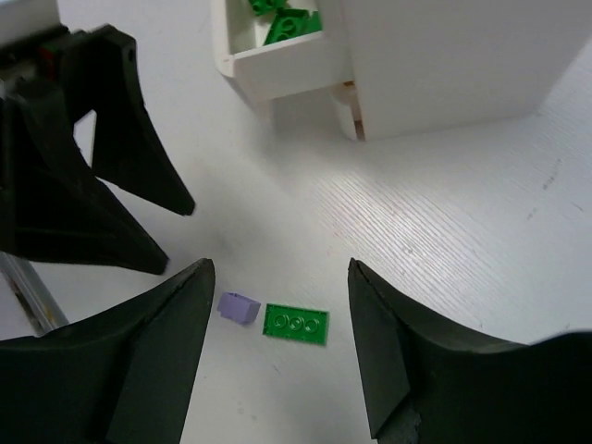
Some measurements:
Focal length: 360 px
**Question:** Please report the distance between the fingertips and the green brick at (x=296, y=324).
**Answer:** Approximately 23 centimeters

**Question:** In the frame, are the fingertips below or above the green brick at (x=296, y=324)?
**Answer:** Above

